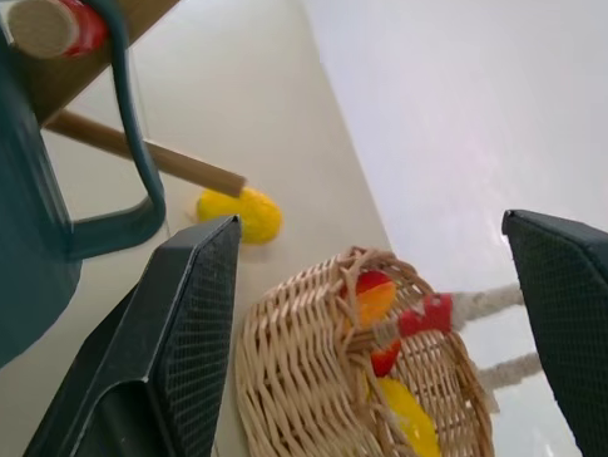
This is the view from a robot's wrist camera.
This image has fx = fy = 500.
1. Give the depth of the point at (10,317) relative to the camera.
13.7 cm
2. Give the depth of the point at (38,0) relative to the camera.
10.8 cm
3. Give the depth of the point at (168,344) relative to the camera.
6.3 cm
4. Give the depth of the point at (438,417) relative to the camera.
37.2 cm
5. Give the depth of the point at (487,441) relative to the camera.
34.7 cm
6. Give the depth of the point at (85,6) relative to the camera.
11.6 cm
